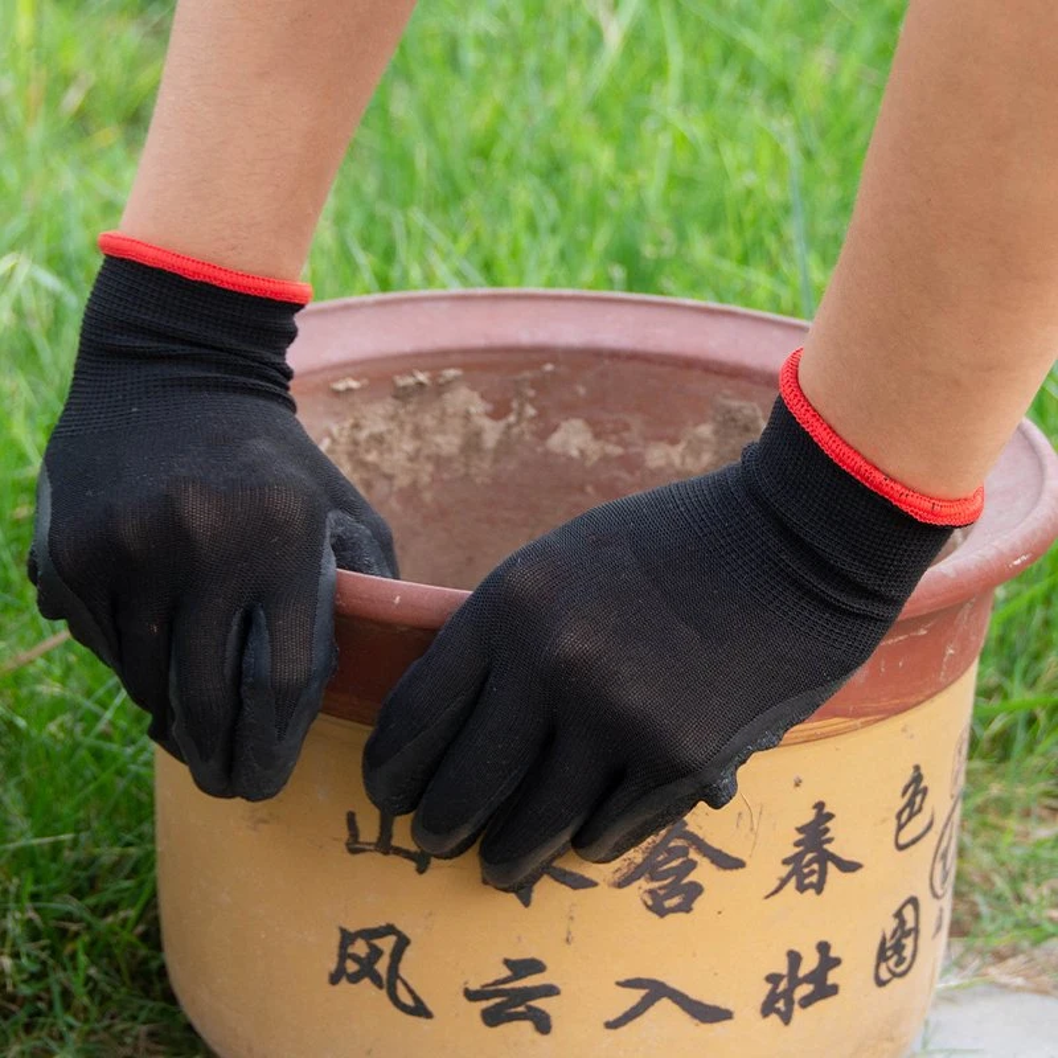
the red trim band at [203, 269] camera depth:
0.83m
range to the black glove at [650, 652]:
0.75m
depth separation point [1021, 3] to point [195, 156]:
0.17m
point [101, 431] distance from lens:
0.82m
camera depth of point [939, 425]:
0.72m
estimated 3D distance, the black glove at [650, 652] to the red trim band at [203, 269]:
0.21m
